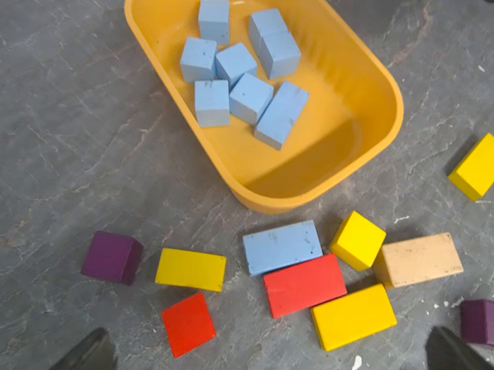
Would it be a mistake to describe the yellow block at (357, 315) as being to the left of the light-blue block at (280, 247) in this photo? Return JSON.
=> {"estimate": "yes"}
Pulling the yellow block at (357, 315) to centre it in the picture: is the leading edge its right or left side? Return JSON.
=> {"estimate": "left"}
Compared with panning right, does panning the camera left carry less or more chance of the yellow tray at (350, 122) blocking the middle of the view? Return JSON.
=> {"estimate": "less"}
